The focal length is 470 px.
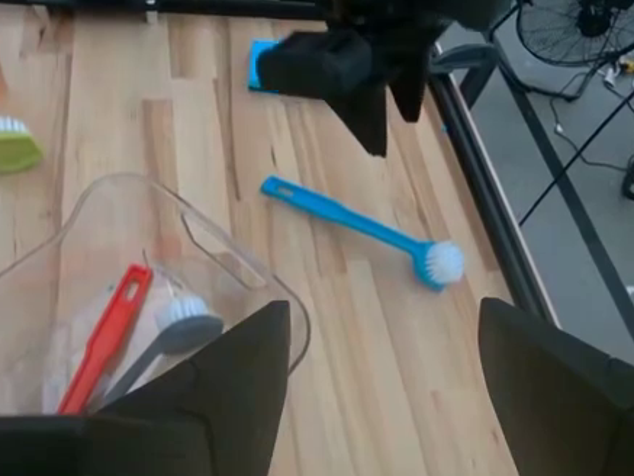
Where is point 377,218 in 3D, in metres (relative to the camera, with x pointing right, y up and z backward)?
(0.060, 0.019, -0.454)

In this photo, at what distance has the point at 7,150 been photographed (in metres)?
0.391

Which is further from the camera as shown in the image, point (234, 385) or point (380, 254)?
point (380, 254)

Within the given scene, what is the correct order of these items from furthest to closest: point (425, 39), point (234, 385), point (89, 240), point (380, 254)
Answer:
point (380, 254) > point (89, 240) > point (425, 39) > point (234, 385)

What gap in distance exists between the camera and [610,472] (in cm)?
6.0

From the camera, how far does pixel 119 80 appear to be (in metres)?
0.478

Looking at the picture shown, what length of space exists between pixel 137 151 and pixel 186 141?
1.78 inches

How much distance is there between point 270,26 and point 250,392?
1.836ft

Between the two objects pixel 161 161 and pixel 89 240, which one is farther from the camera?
pixel 161 161

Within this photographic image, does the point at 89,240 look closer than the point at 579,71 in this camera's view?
Yes

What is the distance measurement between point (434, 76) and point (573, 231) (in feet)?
4.282

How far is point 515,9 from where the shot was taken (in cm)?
179.1

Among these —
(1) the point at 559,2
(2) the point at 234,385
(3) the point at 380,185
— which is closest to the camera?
(2) the point at 234,385

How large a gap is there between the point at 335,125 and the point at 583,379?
459mm

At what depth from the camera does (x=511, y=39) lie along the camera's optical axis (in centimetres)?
203.1

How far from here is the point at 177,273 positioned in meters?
0.389

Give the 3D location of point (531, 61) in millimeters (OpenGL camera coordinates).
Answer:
(935, 767, -1985)

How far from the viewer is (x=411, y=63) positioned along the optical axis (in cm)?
32.2

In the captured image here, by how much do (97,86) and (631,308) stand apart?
165.0 cm

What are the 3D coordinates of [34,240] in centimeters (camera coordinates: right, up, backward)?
(-22.3, -0.2, -38.4)

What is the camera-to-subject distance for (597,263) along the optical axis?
154.2cm

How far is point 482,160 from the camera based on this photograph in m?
0.489

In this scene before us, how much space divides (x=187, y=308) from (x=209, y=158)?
0.168 meters
